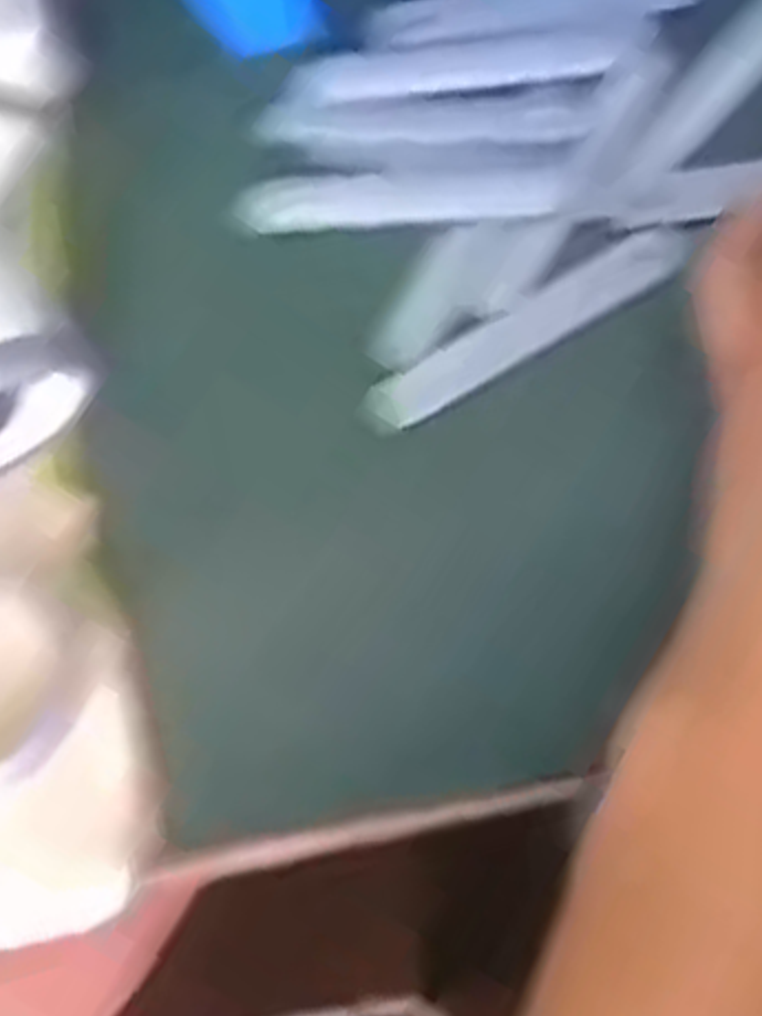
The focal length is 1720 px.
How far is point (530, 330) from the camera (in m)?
0.491
